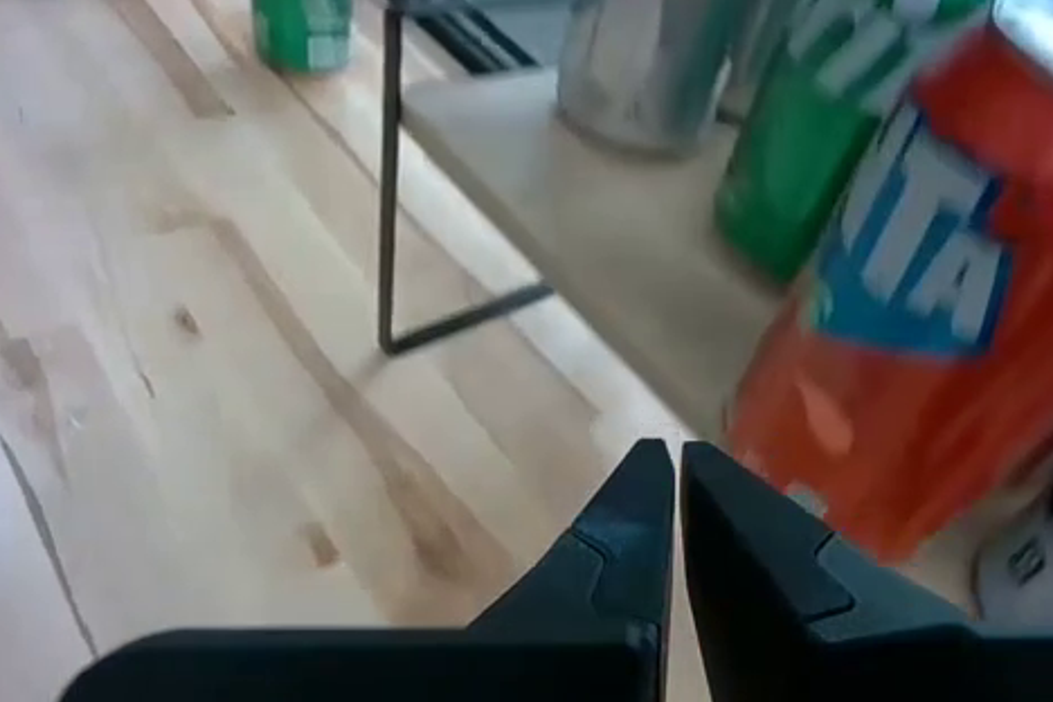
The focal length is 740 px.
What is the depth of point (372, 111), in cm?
52.2
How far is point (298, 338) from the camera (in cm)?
37.3
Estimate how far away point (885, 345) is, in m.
0.141
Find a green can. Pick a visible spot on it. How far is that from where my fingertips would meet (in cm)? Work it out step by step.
Where the fingertips would meet: at (692, 479), depth ≈ 10.9 cm
Green can: at (307, 23), depth ≈ 49.7 cm
Forward = object depth - fingertip depth = 49.7 - 10.9 = 38.8 cm
Right of the fingertips ≈ -22.5 cm
Down from the fingertips ≈ -24.4 cm
Straight-line distance = √(forward² + right² + down²) = √(38.8² + (-22.5)² + (-24.4)²) = 51.1 cm
